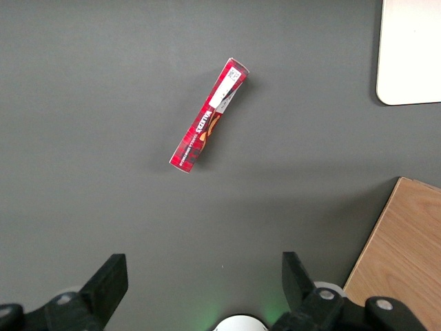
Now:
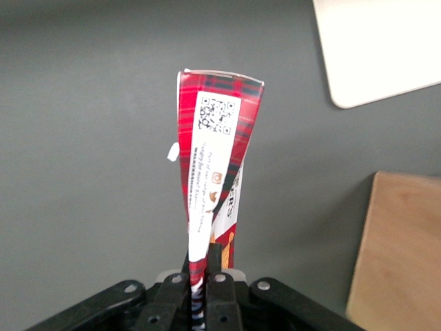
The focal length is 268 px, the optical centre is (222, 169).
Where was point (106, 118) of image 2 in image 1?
[147, 66]
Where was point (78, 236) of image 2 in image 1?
[100, 175]
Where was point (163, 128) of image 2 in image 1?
[201, 88]
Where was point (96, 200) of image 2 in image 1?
[123, 145]
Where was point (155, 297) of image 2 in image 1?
on the gripper
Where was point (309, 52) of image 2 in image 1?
[366, 39]
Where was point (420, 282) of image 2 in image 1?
[420, 288]
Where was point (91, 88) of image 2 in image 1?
[139, 33]
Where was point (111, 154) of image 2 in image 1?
[145, 103]
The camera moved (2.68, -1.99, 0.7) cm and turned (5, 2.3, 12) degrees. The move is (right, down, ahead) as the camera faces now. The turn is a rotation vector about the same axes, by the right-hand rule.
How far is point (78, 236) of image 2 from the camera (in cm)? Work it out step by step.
Match in image 1: (100, 175)
Lens distortion: small
Without the rotation = (100, 175) rotated by (-5, -2.3, -12) degrees = (92, 226)
Shift in x = 92 - 78 = 14 px
Pixels from centre = 92 - 222 = -130 px
Depth = (focal length * move right - pixels from centre * move ahead) / shift = (268 * 2.68 - (-130) * 0.7) / 14 = (718.24 - (-91)) / 14 = 809.24 / 14 = 57.8 cm
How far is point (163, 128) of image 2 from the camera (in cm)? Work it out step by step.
Match in image 1: (201, 88)
Lens distortion: small
Without the rotation = (201, 88) rotated by (-5, -2.3, -12) degrees = (177, 120)
Shift in x = 177 - 163 = 14 px
Pixels from centre = 177 - 222 = -45 px
Depth = (focal length * move right - pixels from centre * move ahead) / shift = (268 * 2.68 - (-45) * 0.7) / 14 = (718.24 - (-31.5)) / 14 = 749.74 / 14 = 53.6 cm
